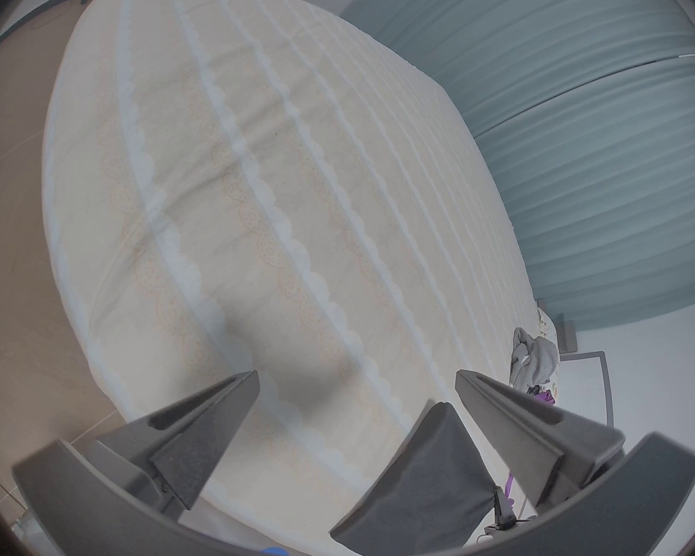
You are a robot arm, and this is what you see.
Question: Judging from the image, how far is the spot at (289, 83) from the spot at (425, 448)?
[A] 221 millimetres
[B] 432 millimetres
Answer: [B] 432 millimetres

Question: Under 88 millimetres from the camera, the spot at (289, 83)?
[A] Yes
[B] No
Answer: [B] No

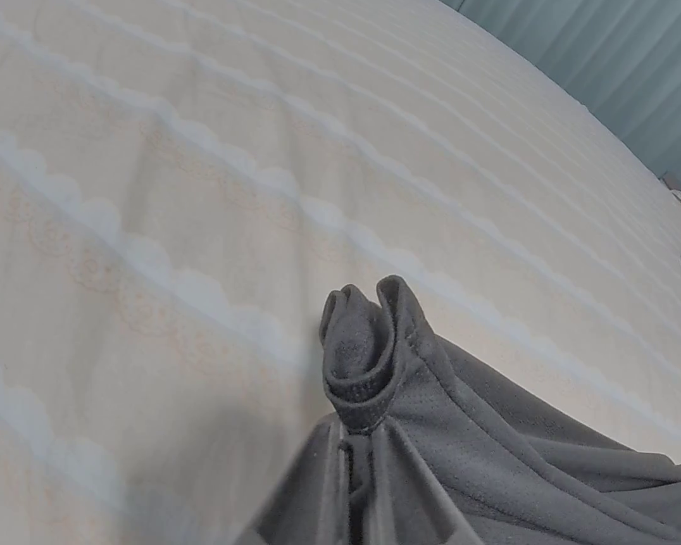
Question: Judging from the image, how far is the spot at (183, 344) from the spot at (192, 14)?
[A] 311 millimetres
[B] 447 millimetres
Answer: [A] 311 millimetres

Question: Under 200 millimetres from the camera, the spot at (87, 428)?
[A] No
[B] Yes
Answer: [B] Yes

